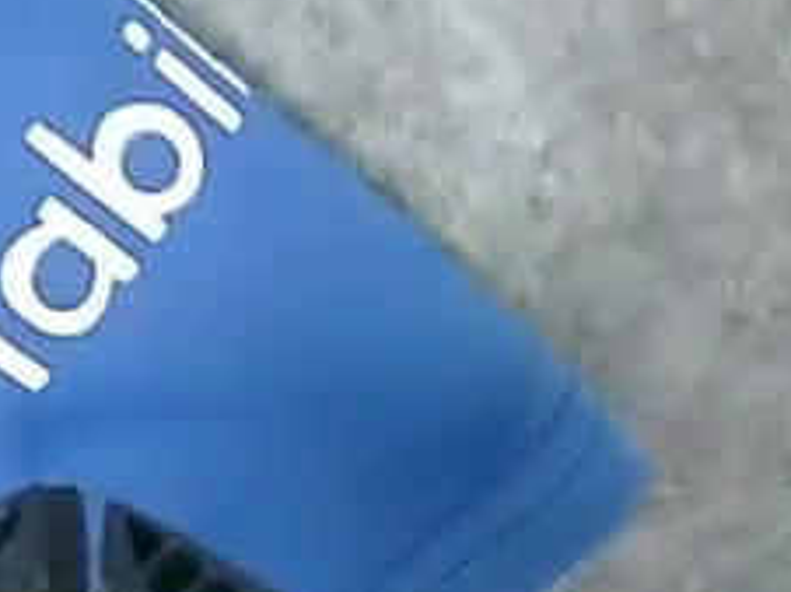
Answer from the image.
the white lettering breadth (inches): 0.6
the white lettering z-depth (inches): 7.7
